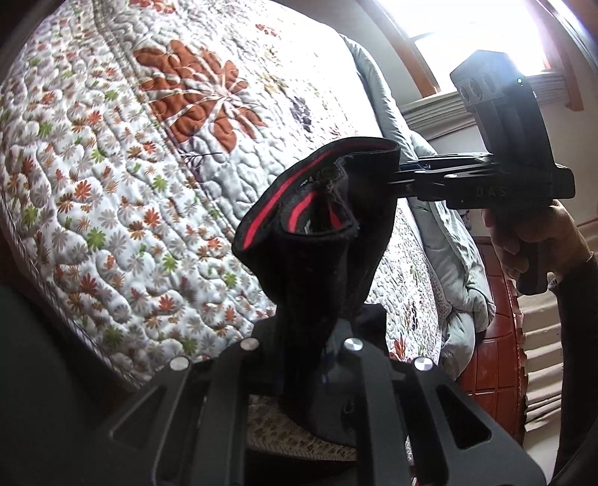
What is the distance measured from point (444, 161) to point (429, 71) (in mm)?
2143

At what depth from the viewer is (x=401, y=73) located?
143.2cm

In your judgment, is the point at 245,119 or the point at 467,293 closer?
the point at 245,119

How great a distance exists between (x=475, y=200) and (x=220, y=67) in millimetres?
303

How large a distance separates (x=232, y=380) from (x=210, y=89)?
0.870 ft

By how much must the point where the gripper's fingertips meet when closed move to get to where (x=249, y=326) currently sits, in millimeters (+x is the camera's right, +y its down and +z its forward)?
(-47, 39, 66)

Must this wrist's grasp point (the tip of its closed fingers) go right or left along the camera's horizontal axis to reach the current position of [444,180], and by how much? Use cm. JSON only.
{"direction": "right", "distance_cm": 8.2}

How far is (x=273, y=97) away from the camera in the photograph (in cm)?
29.1

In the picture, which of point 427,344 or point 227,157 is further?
point 427,344

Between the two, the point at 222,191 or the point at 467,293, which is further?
the point at 467,293

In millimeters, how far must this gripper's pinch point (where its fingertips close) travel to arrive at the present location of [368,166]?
101

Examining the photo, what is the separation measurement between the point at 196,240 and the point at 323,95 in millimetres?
532

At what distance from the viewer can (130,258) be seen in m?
0.122

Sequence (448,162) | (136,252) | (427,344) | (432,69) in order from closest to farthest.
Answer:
(136,252), (448,162), (427,344), (432,69)

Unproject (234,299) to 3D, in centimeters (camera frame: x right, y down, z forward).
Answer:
(-5.8, 4.7, 19.1)

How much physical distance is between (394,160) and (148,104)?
0.697 feet

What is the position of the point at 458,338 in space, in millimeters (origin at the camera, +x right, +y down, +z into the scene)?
(723, 423, 807)

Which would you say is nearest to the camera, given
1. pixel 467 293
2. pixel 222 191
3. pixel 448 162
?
pixel 448 162

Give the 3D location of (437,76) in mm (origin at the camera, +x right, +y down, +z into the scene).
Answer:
(1234, -1524, 1365)

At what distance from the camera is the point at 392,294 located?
481 millimetres

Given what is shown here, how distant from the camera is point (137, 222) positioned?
13.0cm

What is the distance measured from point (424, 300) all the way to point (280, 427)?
734mm

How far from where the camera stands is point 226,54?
227 millimetres

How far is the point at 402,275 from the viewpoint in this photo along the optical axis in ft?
1.941

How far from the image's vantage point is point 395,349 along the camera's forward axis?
17.37 inches

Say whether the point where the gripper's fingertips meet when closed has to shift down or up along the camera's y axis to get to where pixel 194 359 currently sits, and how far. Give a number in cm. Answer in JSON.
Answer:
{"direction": "down", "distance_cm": 5.2}

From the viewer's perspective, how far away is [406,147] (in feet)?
3.248
